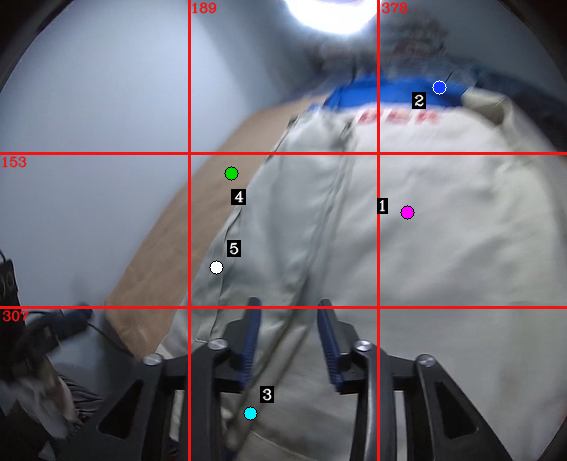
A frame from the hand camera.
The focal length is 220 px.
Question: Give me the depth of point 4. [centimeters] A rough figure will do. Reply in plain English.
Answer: Seen from the camera, point 4 lies at a depth of 46 centimetres.

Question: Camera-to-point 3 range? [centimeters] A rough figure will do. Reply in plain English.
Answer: The scene depth at point 3 is 16 centimetres.

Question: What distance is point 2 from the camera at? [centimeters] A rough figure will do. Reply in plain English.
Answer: The distance between the lens and point 2 is 31 centimetres.

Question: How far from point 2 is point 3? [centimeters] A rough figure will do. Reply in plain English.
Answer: The direct distance between point 3 and point 2 works out to 68 centimetres.

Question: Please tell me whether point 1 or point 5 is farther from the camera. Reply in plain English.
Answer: As for point 1 and point 5, the farther away is point 5.

